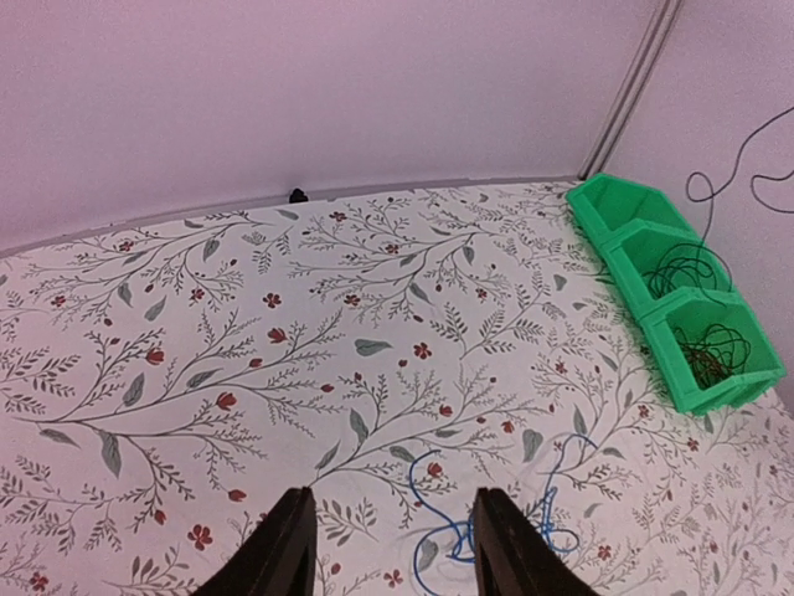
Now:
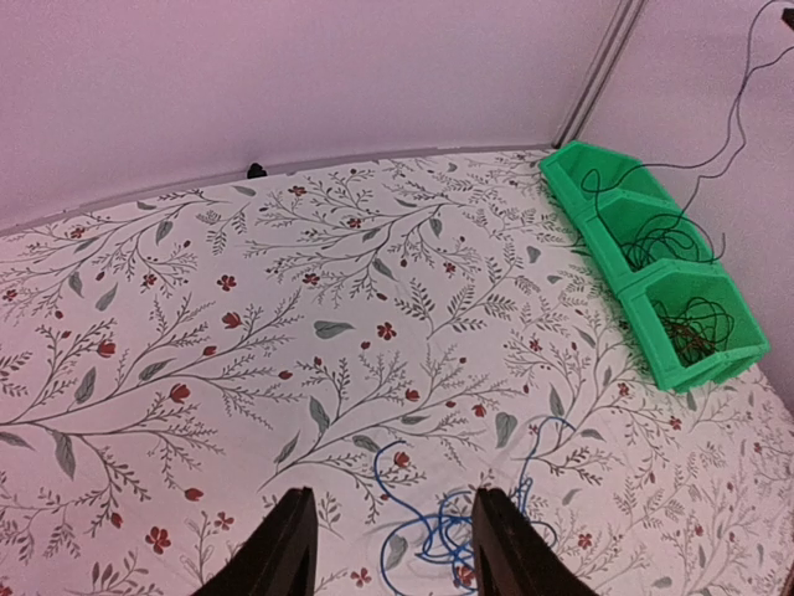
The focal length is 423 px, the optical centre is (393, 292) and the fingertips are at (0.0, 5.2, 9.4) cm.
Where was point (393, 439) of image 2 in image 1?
[427, 450]
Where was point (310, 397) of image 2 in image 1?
[351, 410]
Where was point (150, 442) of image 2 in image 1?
[196, 445]
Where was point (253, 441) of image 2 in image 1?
[296, 448]
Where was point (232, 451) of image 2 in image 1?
[275, 456]
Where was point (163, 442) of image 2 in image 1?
[209, 446]
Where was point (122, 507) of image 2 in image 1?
[166, 505]
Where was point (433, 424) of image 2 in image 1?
[465, 437]
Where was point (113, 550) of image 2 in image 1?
[154, 545]
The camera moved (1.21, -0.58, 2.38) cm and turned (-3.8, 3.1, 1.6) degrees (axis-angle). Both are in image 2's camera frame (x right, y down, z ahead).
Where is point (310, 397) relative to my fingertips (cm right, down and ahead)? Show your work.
Match in image 1: (351, 410)
Lens distortion: small
Without the rotation = (351, 410) rotated by (3.8, -3.1, -1.6) degrees = (332, 382)
Disparity in x = 332 - 310 = 22 px
Pixels from centre = 332 - 393 = -61 px
Depth = (focal length · move right - pixels from centre · move ahead) / disparity = (423 · 1.21 - (-61) · 2.38) / 22 = (511.83 - (-145.18)) / 22 = 657.01 / 22 = 29.9 cm
Right of the camera ≈ -6.1 cm
Down from the camera ≈ 7.7 cm
From the fingertips = (right, down, depth) - fingertips = (-6.1, 7.7, 29.9) - (0.0, 5.2, 9.4) = (-6.1, 2.5, 20.5) cm
Between the fingers? no
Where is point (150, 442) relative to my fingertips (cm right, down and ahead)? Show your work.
Match in image 1: (196, 445)
Lens distortion: too large to triangulate
Estimated depth ≈ 24.2 cm
Right of the camera ≈ -16.4 cm
Down from the camera ≈ 10.1 cm
From the fingertips = (right, down, depth) - fingertips = (-16.4, 10.1, 24.2) - (0.0, 5.2, 9.4) = (-16.4, 4.9, 14.8) cm
Between the fingers? no
